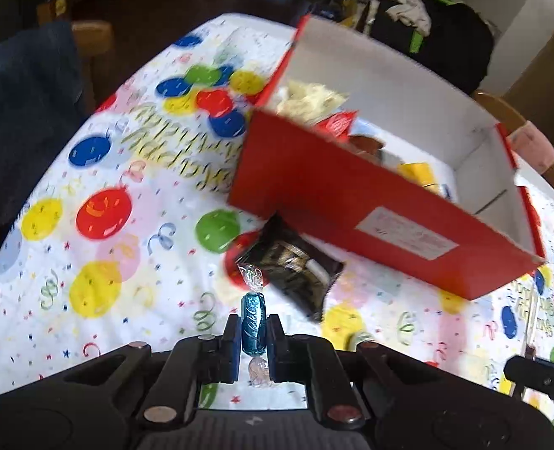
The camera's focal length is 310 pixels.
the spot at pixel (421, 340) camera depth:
25.2 cm
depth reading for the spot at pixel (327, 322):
23.7 cm
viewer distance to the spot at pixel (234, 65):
37.2 cm
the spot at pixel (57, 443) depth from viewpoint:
3.7 cm
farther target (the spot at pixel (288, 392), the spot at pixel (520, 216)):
the spot at pixel (520, 216)
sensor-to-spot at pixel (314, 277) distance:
22.8 cm
